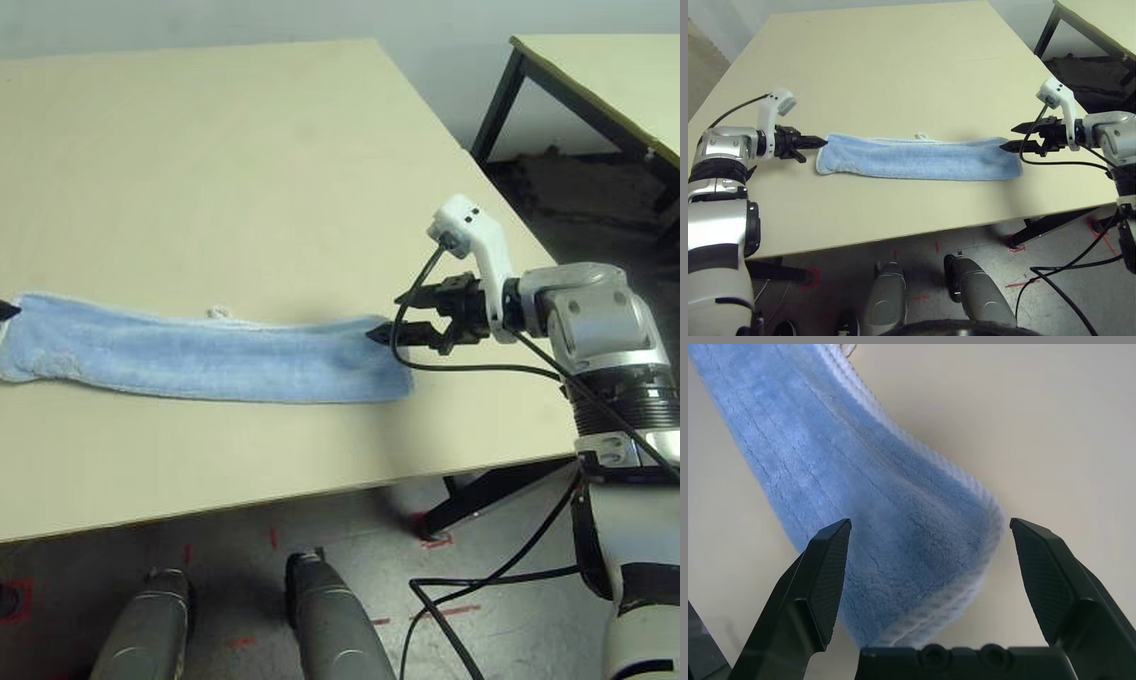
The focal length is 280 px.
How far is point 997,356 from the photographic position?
18.9cm

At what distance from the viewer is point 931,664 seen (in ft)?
0.21

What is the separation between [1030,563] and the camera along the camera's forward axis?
0.356ft

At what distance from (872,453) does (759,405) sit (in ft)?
0.36

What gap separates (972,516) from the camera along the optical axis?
6.49 inches

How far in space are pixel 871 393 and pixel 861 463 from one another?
5.6 centimetres

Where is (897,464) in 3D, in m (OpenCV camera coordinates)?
(-0.008, -0.032, 0.185)

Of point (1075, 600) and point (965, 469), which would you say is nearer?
point (1075, 600)

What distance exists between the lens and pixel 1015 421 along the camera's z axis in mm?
178

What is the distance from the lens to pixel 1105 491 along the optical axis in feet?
0.52

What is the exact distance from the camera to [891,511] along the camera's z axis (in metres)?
0.17

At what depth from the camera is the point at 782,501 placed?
20.0 cm

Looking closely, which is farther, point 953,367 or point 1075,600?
point 953,367

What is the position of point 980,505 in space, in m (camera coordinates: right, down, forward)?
(0.044, -0.004, 0.167)

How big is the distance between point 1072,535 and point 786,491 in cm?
18.9

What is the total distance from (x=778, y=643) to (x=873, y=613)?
0.10m

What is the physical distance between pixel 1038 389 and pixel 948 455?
2.84 inches

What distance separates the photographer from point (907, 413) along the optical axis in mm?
198

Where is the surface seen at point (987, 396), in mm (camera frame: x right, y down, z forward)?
(54, -78, 186)

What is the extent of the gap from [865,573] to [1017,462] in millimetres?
117
